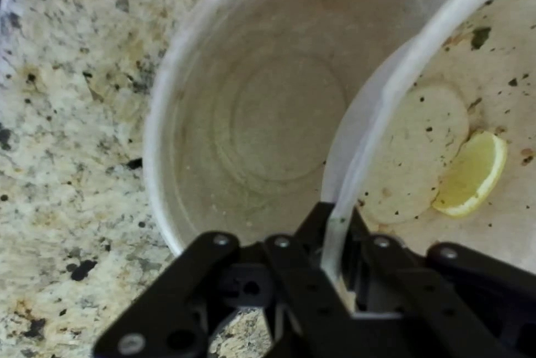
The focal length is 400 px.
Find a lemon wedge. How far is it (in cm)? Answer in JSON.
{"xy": [473, 172], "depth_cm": 24.9}
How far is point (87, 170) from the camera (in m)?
0.232
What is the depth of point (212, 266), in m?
0.113
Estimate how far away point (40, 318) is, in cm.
25.7
